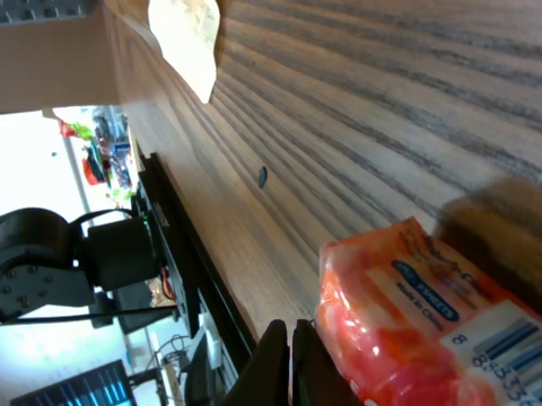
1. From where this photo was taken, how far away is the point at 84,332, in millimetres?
3316 mm, roughly.
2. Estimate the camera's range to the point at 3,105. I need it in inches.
Around 28 in.
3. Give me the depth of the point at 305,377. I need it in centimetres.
6 cm.
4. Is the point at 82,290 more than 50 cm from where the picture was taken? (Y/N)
N
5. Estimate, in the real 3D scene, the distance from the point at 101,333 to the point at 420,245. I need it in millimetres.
That's roughly 3825 mm.
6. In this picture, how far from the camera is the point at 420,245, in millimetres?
It's roughly 67 mm from the lens.
